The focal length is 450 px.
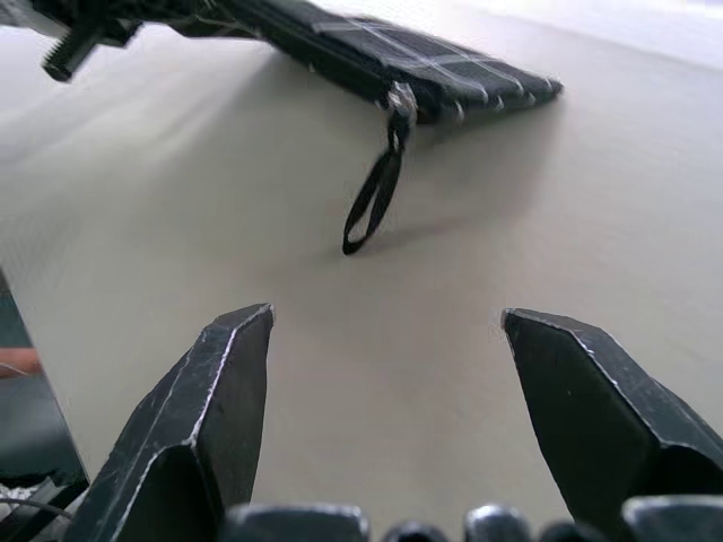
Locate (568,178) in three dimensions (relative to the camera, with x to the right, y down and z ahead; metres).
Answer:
(0.090, -0.039, 0.188)

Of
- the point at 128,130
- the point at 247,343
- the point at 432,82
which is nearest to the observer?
the point at 247,343

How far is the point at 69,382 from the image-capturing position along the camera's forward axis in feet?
0.625

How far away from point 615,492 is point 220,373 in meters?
0.059

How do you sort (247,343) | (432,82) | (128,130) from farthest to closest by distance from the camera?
(128,130)
(432,82)
(247,343)

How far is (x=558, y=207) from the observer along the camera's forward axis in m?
0.181

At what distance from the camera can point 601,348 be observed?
2.80 inches

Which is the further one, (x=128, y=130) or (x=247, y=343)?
(x=128, y=130)

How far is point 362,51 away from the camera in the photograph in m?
0.192

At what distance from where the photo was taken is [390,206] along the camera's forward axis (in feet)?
0.647

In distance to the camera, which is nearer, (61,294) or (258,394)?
(258,394)

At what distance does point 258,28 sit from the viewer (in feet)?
0.738

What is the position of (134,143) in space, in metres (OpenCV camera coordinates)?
(-0.143, -0.082, 0.285)

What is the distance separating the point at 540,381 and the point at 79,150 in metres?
0.322

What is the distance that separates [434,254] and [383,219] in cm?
2.9

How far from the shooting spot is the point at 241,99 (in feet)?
0.931

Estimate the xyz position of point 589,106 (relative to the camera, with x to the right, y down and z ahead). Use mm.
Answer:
(110, -77, 208)

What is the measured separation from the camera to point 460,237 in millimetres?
182

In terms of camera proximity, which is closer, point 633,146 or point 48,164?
point 633,146

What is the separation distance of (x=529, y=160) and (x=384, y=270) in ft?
0.273

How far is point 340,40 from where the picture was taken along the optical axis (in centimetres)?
19.9

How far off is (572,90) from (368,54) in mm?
103
